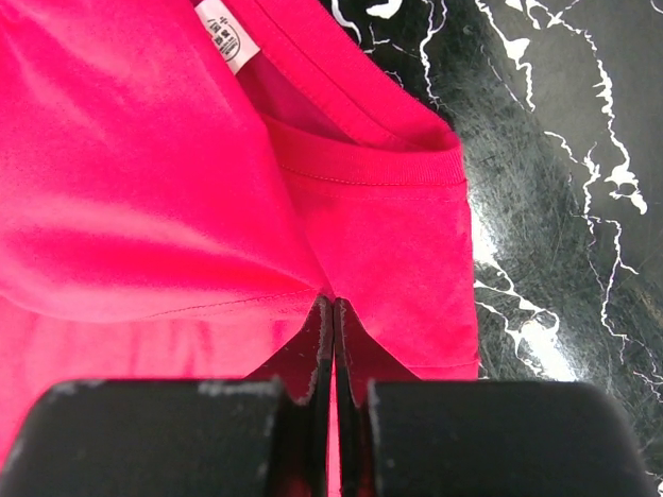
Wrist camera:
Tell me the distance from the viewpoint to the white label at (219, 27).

The camera is 15.7 cm from the white label at (219, 27).

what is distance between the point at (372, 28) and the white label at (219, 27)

About 5.8 cm, straight-line.

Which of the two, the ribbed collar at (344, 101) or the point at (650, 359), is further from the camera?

The point at (650, 359), by depth.

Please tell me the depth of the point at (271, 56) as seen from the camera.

That's 16.3 cm.

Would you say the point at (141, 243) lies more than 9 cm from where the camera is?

yes

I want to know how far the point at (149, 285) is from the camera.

Its depth is about 17.5 cm.

